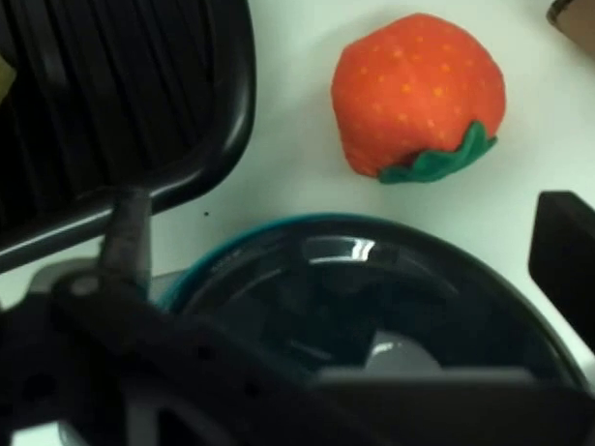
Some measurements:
Query: Based on the image, is the strawberry at (x=419, y=78) less than 3.1 cm across?
A. No B. Yes
Result: A. No
Query: Which horizontal direction must the strawberry at (x=419, y=78) itself travel to be centred in the picture?
A. right B. left
Result: B. left
